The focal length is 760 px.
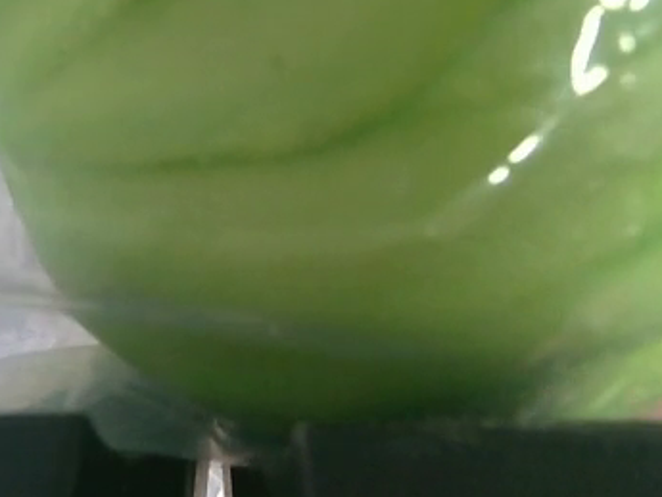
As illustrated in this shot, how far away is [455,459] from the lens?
0.034m

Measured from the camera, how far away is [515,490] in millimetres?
33

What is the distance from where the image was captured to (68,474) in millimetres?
31

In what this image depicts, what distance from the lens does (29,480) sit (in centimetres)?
3.1

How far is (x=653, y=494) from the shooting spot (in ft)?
0.111

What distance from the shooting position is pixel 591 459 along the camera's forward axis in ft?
0.114

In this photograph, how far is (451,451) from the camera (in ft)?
0.112
